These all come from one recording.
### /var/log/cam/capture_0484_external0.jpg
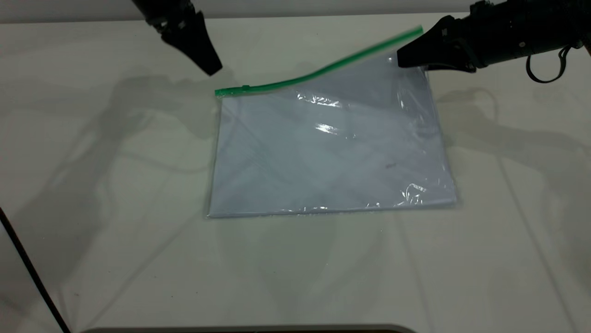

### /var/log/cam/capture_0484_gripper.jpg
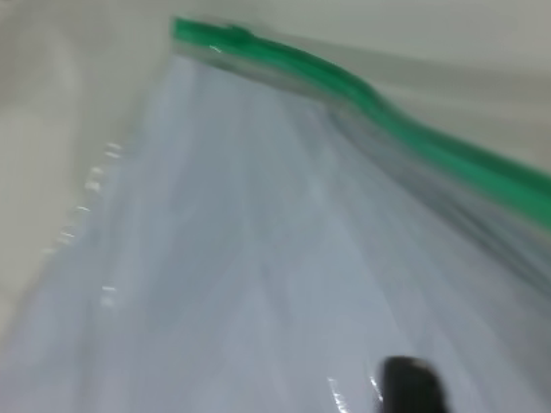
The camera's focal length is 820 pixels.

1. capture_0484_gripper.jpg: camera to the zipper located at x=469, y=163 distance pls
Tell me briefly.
265 mm or so.
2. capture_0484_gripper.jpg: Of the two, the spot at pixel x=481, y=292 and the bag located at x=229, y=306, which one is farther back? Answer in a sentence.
The bag located at x=229, y=306, it's more distant.
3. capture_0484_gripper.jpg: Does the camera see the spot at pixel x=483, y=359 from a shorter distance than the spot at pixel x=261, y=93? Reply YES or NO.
YES
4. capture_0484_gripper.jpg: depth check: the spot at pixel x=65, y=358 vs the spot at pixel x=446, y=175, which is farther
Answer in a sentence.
That would be the spot at pixel x=65, y=358.
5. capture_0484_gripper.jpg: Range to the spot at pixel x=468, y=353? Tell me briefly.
Approximately 244 mm.
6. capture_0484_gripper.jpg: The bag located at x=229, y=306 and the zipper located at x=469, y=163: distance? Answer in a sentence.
It comes to 101 mm.
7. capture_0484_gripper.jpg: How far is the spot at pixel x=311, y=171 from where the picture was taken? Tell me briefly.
Depth: 303 mm.
